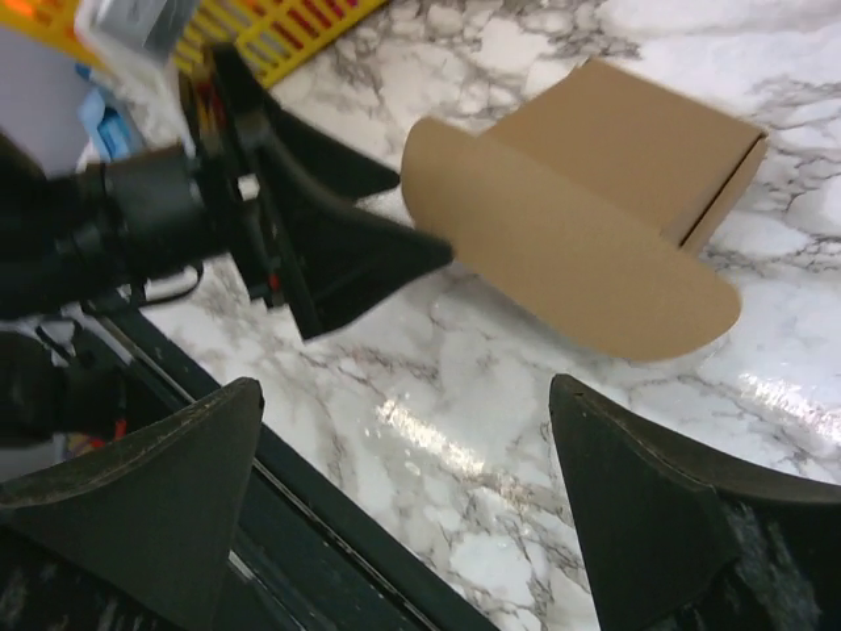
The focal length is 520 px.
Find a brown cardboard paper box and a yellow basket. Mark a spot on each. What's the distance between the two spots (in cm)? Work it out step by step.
Brown cardboard paper box: at (585, 204), depth ≈ 23.1 cm
Yellow basket: at (279, 33), depth ≈ 43.3 cm
Offset across the image ≈ 27.2 cm
Depth offset = 43.3 - 23.1 = 20.2 cm
Straight-line distance = √(offset across the image² + depth offset²) = √(27.2² + 20.2²) = 33.9 cm
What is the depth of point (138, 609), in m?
0.085
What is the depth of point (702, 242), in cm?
27.6
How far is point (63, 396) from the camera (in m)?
0.435
